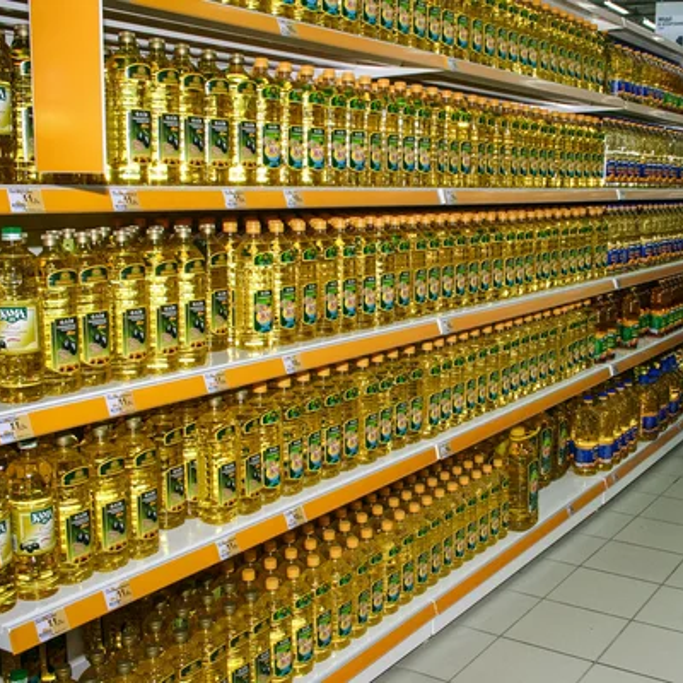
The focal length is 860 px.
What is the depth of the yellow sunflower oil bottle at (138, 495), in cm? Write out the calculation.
Opposite edges: (137, 416), (147, 556)
Actual size ~ 36.7 cm
Size in pixels = sqrt((147 - 137)**2 + (556 - 416)**2) = 140 px
Distance = focal length * actual size / size in pixels = 860 * 36.7 / 140 = 225.4 cm
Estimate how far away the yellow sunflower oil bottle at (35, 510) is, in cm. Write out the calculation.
Opposite edges: (25, 440), (41, 599)
Actual size ~ 36.9 cm
Size in pixels = sqrt((41 - 25)**2 + (599 - 440)**2) = 160 px
Distance = focal length * actual size / size in pixels = 860 * 36.9 / 160 = 198.3 cm
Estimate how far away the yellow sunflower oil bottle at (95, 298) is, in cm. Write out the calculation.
Opposite edges: (91, 230), (94, 385)
Actual size ~ 38.3 cm
Size in pixels = sqrt((94 - 91)**2 + (385 - 230)**2) = 155 px
Distance = focal length * actual size / size in pixels = 860 * 38.3 / 155 = 212.5 cm
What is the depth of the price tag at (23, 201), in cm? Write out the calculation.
Opposite edges: (8, 200), (42, 200)
Actual size ~ 7.3 cm
Size in pixels = 42 - 8 = 34 px
Distance = focal length * actual size / size in pixels = 860 * 7.3 / 34 = 184.6 cm
